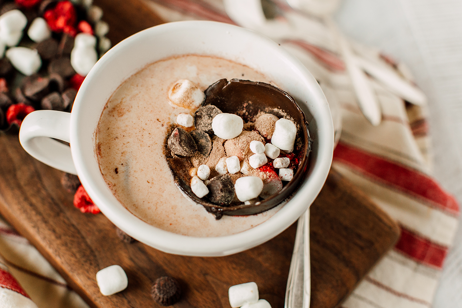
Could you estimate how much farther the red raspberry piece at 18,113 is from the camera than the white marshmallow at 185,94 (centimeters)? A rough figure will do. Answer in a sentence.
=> Relative to the camera, the red raspberry piece at 18,113 is deeper than the white marshmallow at 185,94 by 5 cm.
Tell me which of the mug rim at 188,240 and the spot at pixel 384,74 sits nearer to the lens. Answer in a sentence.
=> Checking the mug rim at 188,240 against the spot at pixel 384,74, the one with less depth is the mug rim at 188,240.
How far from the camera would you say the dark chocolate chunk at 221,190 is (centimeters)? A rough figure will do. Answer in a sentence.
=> The distance from the camera to the dark chocolate chunk at 221,190 is 17 cm.
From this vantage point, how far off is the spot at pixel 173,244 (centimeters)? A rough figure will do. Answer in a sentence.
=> From the look of it, the spot at pixel 173,244 is 16 cm from the camera.
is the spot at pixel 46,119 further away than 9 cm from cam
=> yes
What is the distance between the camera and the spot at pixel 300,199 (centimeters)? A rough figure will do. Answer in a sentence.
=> The spot at pixel 300,199 sits 16 cm from the camera.
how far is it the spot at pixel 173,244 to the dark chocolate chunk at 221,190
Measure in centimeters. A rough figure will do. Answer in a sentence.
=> The segment joining the spot at pixel 173,244 and the dark chocolate chunk at 221,190 has a length of 3 cm.
